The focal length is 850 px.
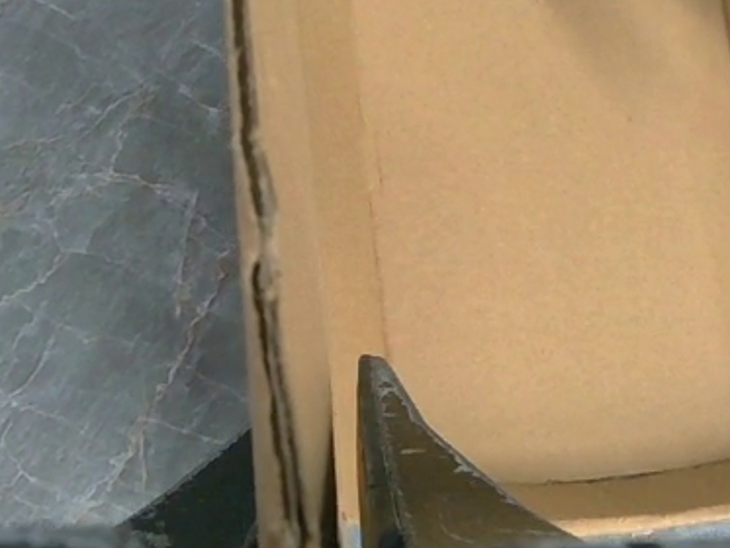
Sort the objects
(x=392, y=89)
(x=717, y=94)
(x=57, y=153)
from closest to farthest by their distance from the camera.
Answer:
(x=57, y=153), (x=392, y=89), (x=717, y=94)

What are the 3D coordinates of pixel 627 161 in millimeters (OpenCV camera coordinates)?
(84, -36, 272)

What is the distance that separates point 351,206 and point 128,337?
7.2 cm

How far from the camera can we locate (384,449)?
99 mm

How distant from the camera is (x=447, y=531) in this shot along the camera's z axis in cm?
7.6

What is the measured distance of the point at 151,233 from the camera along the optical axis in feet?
0.767

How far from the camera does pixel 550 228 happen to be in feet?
0.862

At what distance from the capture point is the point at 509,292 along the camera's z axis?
0.840ft

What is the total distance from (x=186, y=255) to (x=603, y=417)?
132 mm

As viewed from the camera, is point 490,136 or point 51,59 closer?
point 51,59

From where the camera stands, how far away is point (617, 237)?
0.876 ft

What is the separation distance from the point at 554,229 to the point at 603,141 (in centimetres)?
3.5

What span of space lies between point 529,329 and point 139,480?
4.72 inches

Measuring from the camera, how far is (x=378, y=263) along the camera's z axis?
0.246m

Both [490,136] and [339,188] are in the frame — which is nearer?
[339,188]

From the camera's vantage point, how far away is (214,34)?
248 mm

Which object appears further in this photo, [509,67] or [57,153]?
[509,67]

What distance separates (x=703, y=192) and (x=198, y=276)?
16.4 cm

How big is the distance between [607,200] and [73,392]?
6.68 inches

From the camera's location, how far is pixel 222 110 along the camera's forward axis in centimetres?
24.4

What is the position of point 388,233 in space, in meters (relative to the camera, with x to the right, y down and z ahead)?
(0.007, -0.012, 0.249)

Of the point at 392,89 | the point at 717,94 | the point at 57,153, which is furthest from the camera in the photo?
the point at 717,94

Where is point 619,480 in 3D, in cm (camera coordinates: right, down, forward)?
(7.5, 6.1, 25.3)
